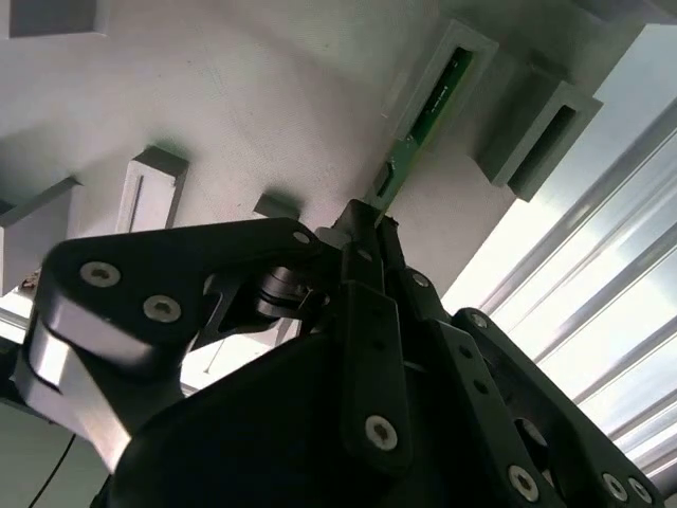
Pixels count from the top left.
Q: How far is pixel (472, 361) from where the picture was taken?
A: 9.0 centimetres or so.
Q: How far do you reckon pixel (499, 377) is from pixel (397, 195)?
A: Approximately 8.0 centimetres.
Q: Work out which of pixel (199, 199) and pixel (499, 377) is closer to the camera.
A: Pixel (499, 377) sits closer.
